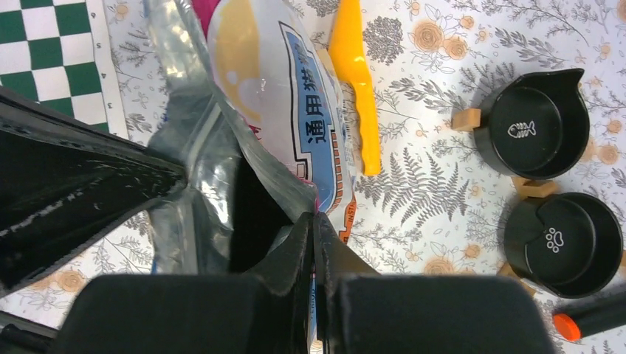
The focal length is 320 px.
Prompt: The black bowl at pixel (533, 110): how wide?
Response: 5.2in

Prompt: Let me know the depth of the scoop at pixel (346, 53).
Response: 14.5in

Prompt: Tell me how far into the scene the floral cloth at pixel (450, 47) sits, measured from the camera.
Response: 16.5in

